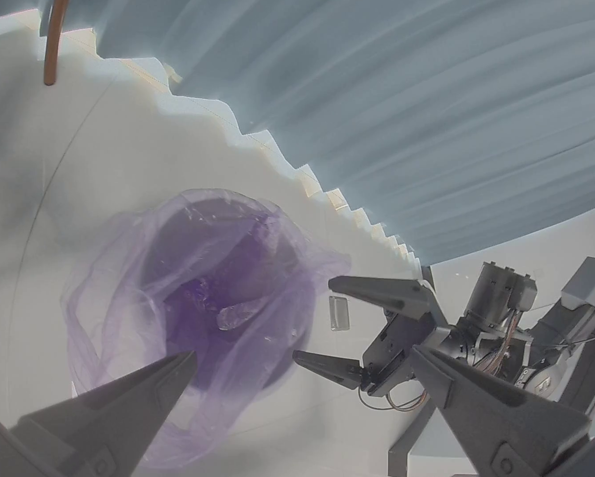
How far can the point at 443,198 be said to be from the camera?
3.027 feet

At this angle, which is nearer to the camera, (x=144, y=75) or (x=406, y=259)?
(x=144, y=75)

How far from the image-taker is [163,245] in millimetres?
191

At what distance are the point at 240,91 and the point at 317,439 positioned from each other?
988 millimetres

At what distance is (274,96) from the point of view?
0.517 m

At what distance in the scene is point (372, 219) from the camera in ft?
3.710

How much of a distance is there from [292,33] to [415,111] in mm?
401

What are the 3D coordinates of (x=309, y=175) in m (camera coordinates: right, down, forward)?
(0.048, -0.249, 0.886)

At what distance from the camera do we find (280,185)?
732 millimetres

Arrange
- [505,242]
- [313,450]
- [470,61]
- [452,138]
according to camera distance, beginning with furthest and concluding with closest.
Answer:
[505,242] > [452,138] > [313,450] > [470,61]

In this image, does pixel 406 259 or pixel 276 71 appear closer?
pixel 276 71

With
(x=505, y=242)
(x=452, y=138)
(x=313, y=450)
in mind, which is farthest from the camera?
(x=505, y=242)

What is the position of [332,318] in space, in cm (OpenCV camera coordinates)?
(11.4, 26.1, 71.8)

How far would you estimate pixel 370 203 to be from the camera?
1.005 meters

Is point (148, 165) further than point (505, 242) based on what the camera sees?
No

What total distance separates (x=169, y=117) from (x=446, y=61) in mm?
692

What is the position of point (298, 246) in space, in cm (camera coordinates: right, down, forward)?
(0.1, 1.1, 31.0)

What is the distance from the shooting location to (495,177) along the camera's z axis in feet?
2.498

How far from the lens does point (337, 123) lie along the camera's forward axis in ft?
2.016

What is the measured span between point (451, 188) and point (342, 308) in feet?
2.257

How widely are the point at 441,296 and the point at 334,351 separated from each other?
1490 mm

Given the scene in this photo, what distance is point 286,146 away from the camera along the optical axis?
2.357 feet

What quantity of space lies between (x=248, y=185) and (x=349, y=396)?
2.449 feet
